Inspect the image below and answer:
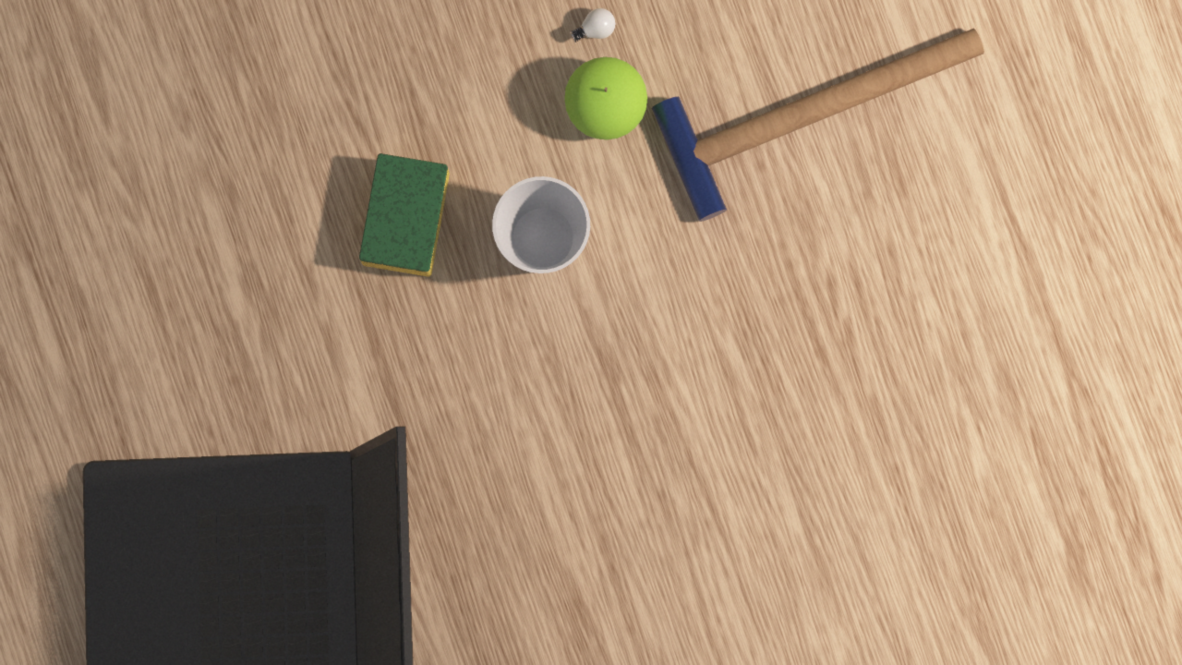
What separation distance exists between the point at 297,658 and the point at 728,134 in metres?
0.60

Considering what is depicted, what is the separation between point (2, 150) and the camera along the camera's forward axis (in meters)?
2.80

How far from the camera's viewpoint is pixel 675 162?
9.106ft

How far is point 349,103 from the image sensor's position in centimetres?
280.0

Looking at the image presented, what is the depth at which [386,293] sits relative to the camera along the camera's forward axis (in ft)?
9.12

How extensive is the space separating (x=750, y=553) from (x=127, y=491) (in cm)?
54.9

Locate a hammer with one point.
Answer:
(793, 115)

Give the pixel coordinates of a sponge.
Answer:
(404, 214)

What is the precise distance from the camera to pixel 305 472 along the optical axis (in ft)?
9.02

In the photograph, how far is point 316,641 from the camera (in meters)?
2.73

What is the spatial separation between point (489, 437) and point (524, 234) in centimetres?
18.3

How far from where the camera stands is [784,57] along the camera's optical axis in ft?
9.20

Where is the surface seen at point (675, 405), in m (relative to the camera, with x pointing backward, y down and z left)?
(-2.766, 0.065, -0.075)

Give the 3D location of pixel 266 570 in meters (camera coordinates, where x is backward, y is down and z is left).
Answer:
(-2.738, 0.208, 0.284)

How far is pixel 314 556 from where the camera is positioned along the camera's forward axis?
2.74 metres

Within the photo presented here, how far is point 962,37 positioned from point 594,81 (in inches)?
13.13
